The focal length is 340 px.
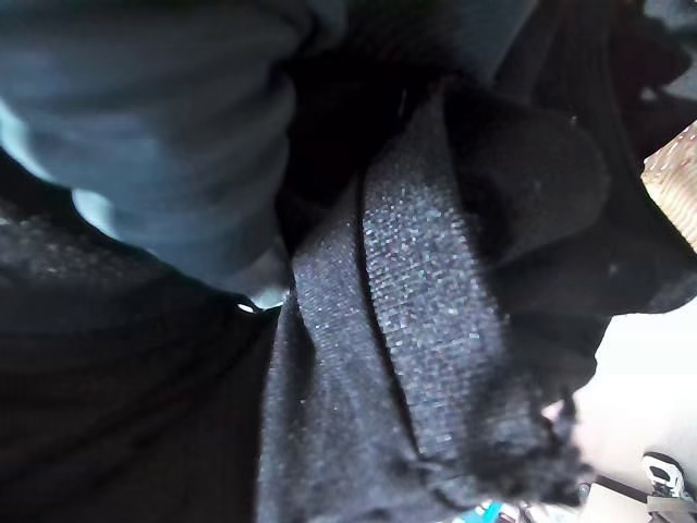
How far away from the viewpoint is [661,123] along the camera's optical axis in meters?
0.166

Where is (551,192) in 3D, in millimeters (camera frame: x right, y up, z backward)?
(41, 16, -64)

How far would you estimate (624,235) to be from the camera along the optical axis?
90mm

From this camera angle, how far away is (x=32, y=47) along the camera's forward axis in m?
0.040

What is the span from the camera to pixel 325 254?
0.068 m

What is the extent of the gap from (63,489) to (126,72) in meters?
0.095

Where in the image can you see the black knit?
[435, 328]

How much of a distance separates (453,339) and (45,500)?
102 millimetres

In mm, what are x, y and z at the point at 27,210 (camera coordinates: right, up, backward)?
(-63, 14, -72)

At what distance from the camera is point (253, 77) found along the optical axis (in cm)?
5.3

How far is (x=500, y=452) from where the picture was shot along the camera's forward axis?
0.209 ft

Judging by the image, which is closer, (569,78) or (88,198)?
(88,198)

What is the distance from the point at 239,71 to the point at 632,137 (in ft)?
0.645

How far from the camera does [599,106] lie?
109mm

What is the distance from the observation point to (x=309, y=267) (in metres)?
0.070

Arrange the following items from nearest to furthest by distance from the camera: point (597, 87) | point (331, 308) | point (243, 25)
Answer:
point (243, 25), point (331, 308), point (597, 87)

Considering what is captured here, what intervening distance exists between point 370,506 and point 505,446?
2.9 cm

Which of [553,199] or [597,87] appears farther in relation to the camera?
[597,87]
